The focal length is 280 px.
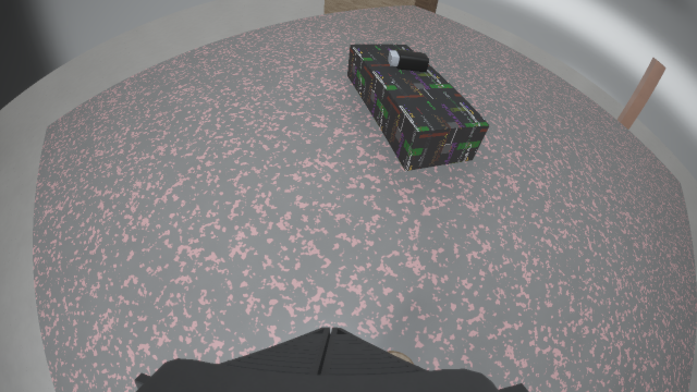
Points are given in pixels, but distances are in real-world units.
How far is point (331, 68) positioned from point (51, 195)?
45.4 centimetres

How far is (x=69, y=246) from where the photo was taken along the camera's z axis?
18.8 centimetres

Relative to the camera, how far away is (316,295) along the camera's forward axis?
0.650ft

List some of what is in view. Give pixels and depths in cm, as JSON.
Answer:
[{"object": "plug", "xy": [408, 60], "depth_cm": 30.7}, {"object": "box", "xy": [415, 109], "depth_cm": 26.4}]

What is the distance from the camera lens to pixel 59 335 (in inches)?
5.26

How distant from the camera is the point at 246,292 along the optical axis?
19.4cm

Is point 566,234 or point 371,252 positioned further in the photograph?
point 566,234

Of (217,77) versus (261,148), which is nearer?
(261,148)

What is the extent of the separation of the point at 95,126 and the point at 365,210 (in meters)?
0.426

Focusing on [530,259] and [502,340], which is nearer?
[502,340]

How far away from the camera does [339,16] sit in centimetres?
61.6

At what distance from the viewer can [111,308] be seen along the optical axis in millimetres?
164

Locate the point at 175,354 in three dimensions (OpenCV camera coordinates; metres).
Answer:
(-0.124, 0.114, 0.155)

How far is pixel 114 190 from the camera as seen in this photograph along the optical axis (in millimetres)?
238

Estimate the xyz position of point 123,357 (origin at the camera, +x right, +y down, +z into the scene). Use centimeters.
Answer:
(-17.2, 12.4, 14.3)

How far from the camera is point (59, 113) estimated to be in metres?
1.372

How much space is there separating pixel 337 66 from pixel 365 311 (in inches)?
14.59

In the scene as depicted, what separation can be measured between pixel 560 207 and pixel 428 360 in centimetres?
24.5
